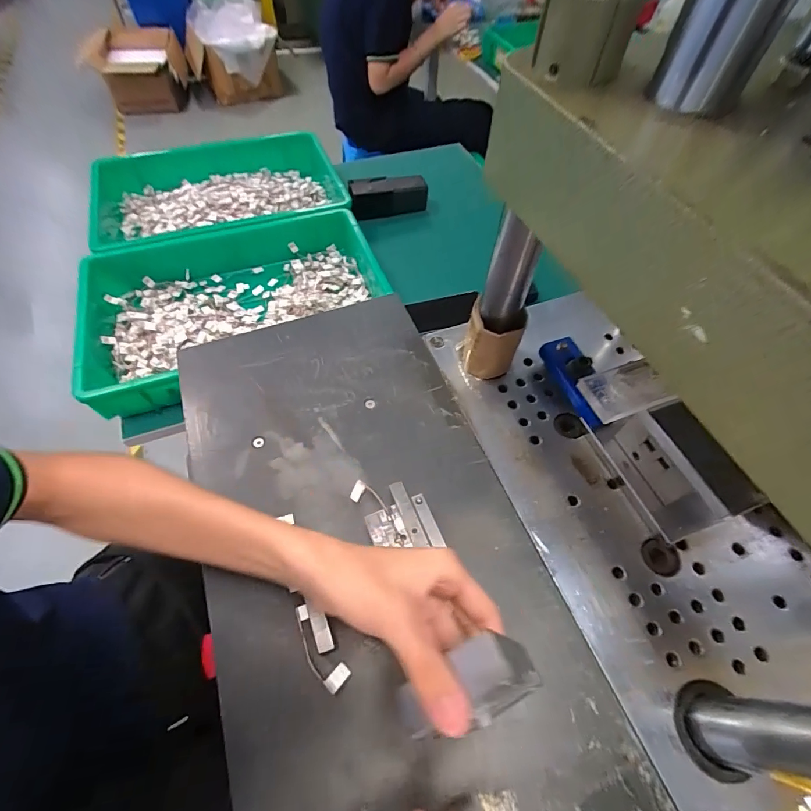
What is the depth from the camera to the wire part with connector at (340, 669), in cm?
34.4
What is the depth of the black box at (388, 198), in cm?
82.8
